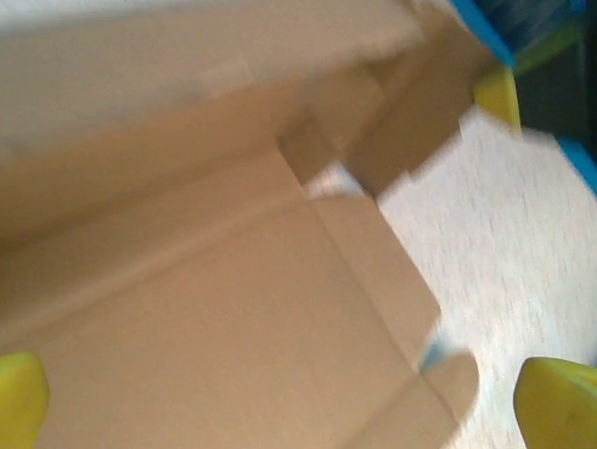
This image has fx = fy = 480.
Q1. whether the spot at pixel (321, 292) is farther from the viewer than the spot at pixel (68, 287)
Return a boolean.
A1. true

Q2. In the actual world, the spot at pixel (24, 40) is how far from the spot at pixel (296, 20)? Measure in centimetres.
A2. 11.6 centimetres

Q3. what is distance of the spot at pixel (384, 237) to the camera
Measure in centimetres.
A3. 40.6 centimetres

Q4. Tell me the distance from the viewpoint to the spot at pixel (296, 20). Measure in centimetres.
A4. 21.6 centimetres

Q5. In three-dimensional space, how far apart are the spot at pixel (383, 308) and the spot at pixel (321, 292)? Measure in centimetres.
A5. 5.6 centimetres

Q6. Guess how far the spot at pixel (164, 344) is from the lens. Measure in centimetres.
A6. 28.7 centimetres

